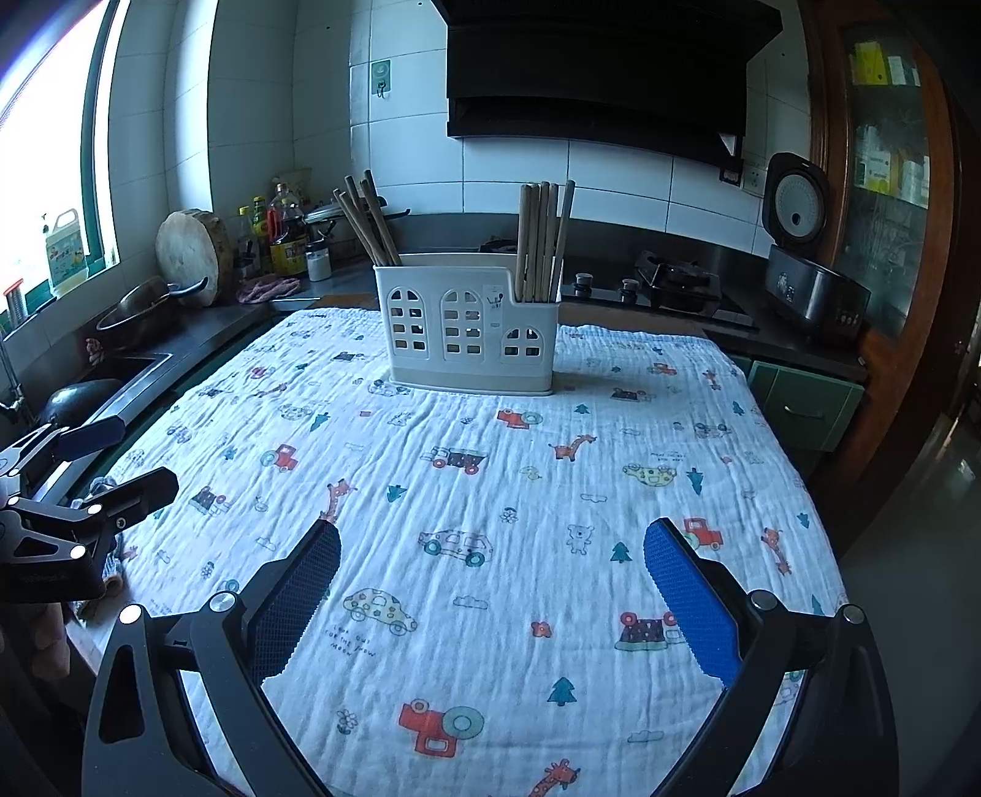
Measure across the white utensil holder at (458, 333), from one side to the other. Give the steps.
Actual size ≈ 15.8 cm
Opposite edges: (464, 392), (467, 253)
Apparent size = √((467 - 464)² + (392 - 253)²) = 139 px
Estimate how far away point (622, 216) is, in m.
1.01
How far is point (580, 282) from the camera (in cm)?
78.5
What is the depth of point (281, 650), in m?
0.06
